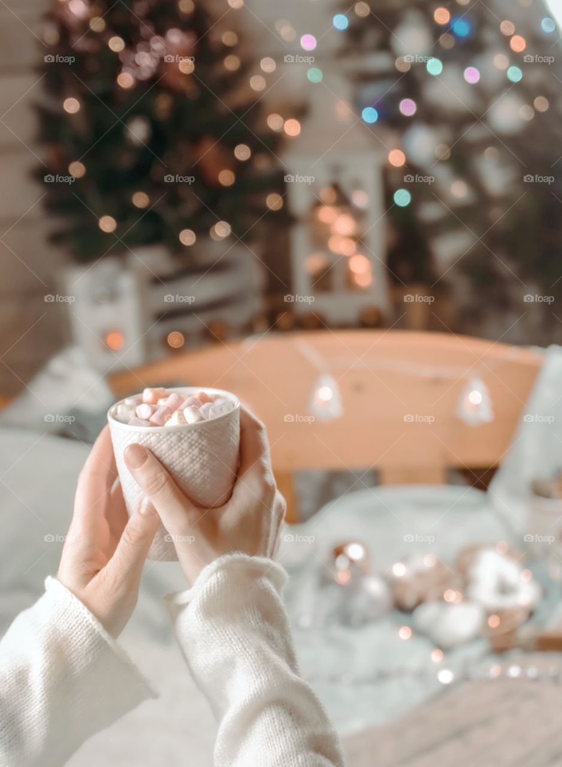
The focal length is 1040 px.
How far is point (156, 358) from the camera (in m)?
2.063
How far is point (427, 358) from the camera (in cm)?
211.4
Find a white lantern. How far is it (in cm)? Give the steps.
Position in the image: (337, 214)
Edge pixels: (329, 81), (343, 325)
Apparent span = sqrt((343 - 329)^2 + (325 - 81)^2) = 244 px
True span ≈ 48.0 cm
Depth = focal length * true span / apparent span = 1040 * 48.0 / 244 = 204.6 cm
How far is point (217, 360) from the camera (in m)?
2.092
